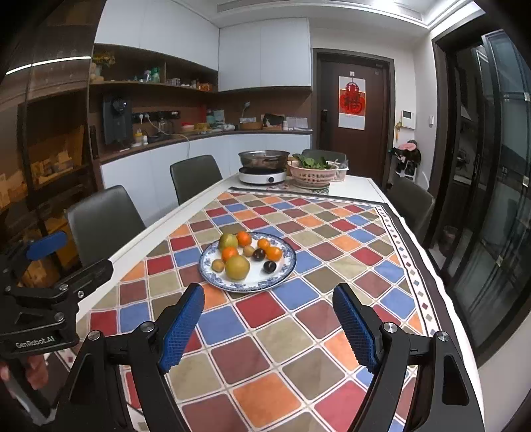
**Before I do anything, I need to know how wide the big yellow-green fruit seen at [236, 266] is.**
Looks like 47 mm.

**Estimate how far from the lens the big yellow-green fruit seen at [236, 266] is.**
387 mm, roughly.

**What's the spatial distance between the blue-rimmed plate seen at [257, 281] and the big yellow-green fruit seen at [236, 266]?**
Around 50 mm.

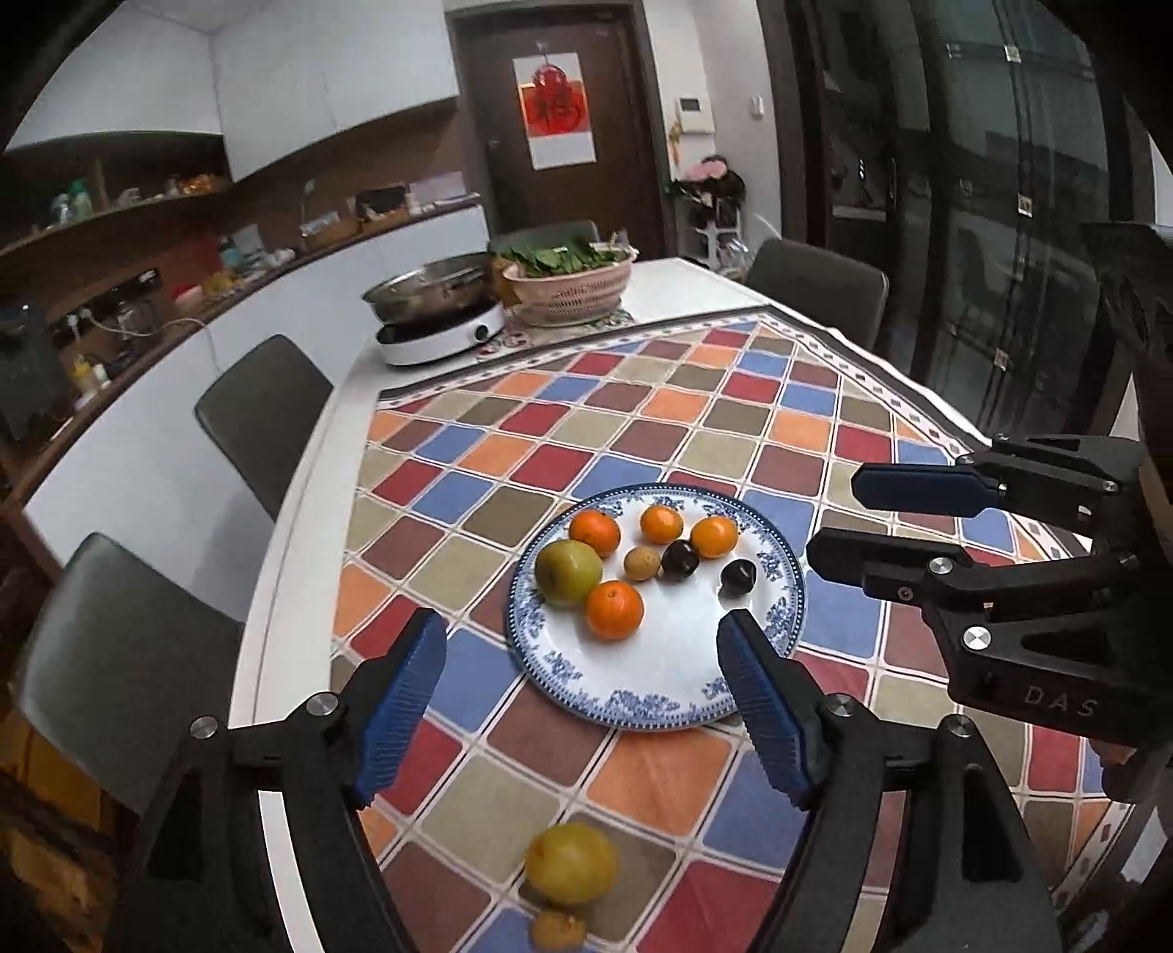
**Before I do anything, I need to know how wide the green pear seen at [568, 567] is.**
Looks like 47 mm.

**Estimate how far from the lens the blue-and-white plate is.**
269 mm, roughly.

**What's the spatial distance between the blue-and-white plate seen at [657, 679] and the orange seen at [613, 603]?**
Around 58 mm.

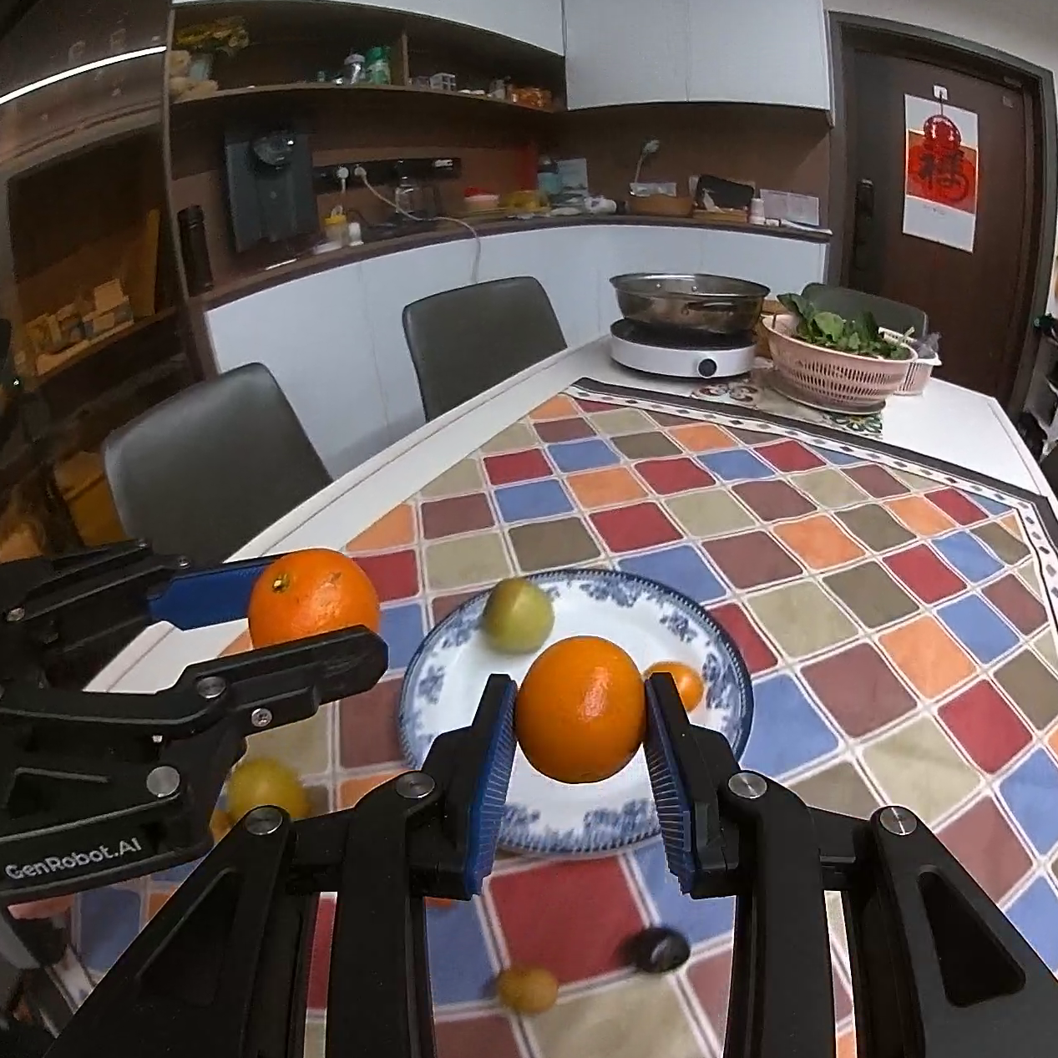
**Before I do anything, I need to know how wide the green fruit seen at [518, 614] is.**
Looks like 45 mm.

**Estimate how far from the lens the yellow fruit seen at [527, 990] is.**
158 mm, roughly.

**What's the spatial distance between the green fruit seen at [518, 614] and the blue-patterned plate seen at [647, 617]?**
Around 94 mm.

